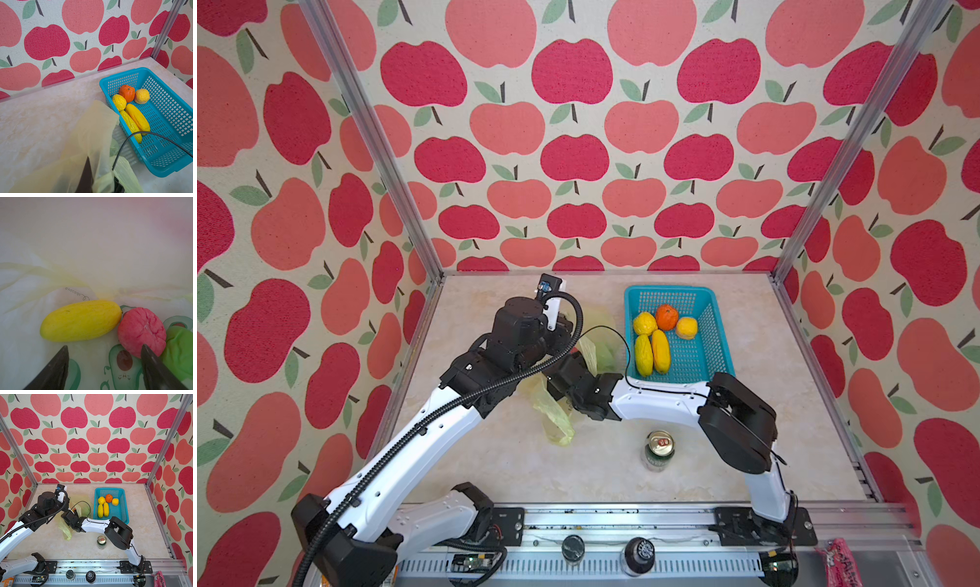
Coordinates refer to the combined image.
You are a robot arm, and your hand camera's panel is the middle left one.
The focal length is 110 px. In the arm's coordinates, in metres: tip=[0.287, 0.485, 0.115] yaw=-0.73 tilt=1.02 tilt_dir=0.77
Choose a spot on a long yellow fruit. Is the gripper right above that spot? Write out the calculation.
Long yellow fruit: pixel (80, 320)
Where the gripper would land: (96, 354)
Gap right in the image ~ -0.028 m
Gap up in the image ~ 0.040 m
Image right, in the arm's axes = (cos(yaw), sin(yaw)) = (cos(-0.73), sin(-0.73)) = (0.745, -0.667)
Image up, in the arm's axes = (-sin(yaw), cos(yaw)) = (0.667, 0.745)
Move = gap right * image right + gap up * image up = -0.028 * (0.745, -0.667) + 0.040 * (0.667, 0.745) = (0.006, 0.048) m
Goal = tip + move = (0.287, 0.485) + (0.006, 0.048) = (0.293, 0.533) m
Length of the move = sqrt(0.006**2 + 0.048**2) = 0.048 m
Lined up (within 0.02 m)? 0.048 >= 0.02, so no
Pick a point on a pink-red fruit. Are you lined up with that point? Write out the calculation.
Pink-red fruit: pixel (142, 330)
Where the gripper would land: (96, 354)
Gap right in the image ~ 0.063 m
Gap up in the image ~ 0.027 m
Image right, in the arm's axes = (cos(yaw), sin(yaw)) = (cos(-0.73), sin(-0.73)) = (0.745, -0.667)
Image up, in the arm's axes = (-sin(yaw), cos(yaw)) = (0.667, 0.745)
Move = gap right * image right + gap up * image up = 0.063 * (0.745, -0.667) + 0.027 * (0.667, 0.745) = (0.065, -0.022) m
Goal = tip + move = (0.287, 0.485) + (0.065, -0.022) = (0.352, 0.463) m
Length of the move = sqrt(0.065**2 + (-0.022)**2) = 0.069 m
Lined up (within 0.02 m)? 0.069 >= 0.02, so no
